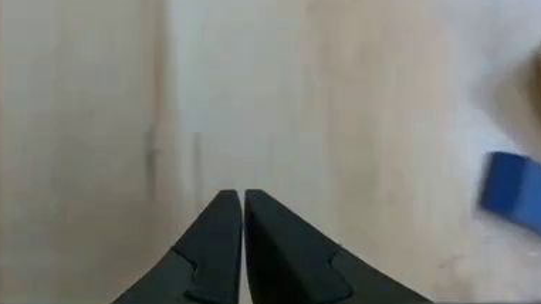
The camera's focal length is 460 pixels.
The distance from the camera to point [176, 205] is 11.7 centimeters.
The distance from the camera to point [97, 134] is 11.1 centimeters.
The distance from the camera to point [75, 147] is 10.9 centimeters.
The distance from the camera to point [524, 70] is 16.6 centimeters.
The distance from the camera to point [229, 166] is 12.4 centimeters.
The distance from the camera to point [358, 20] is 14.3 centimeters.
